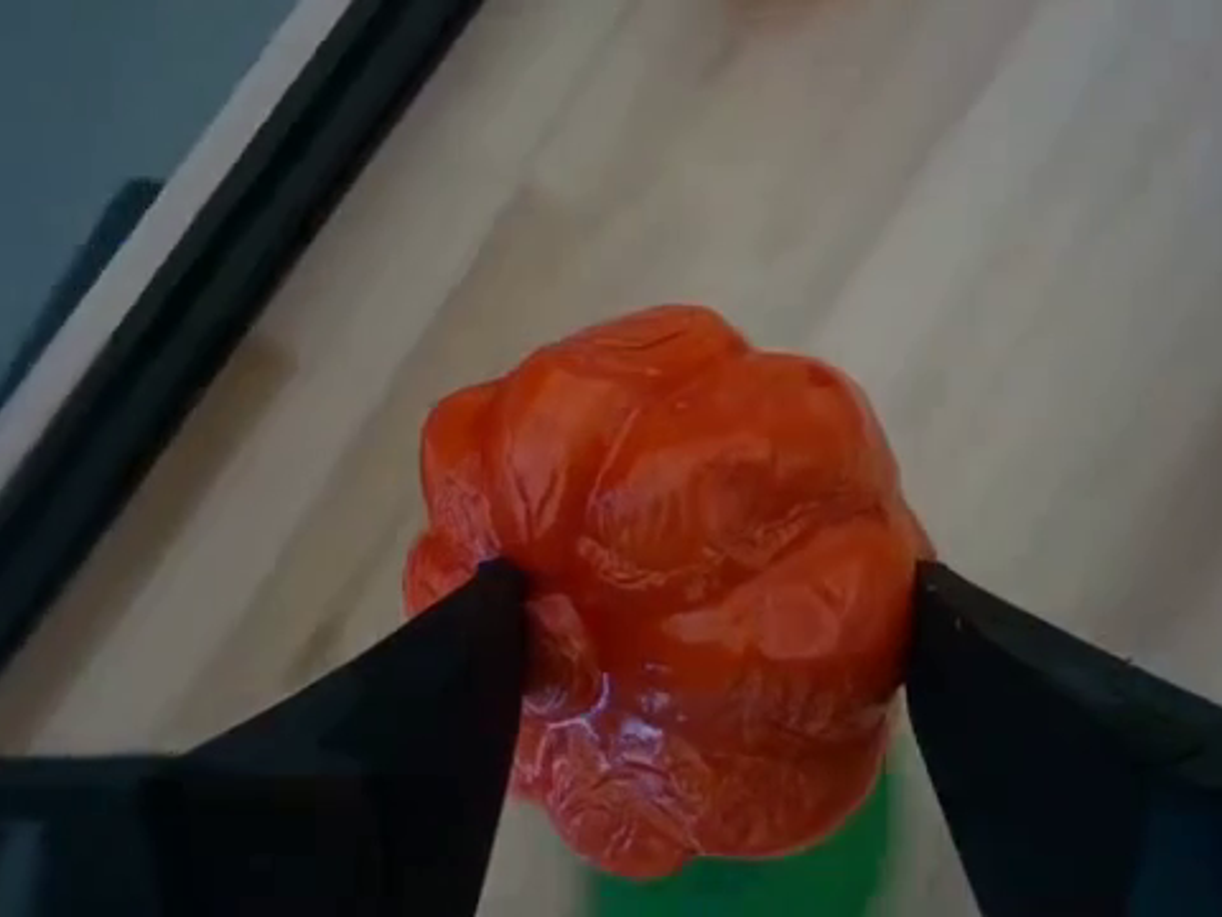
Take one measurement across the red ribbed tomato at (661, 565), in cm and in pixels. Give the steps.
True size: about 7.1 cm
Endpoints: (571, 334), (774, 854)
Size in pixels = sqrt((774 - 571)^2 + (854 - 334)^2) = 558 px
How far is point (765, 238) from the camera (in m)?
0.23
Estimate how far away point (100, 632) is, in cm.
21.9
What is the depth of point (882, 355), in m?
0.23
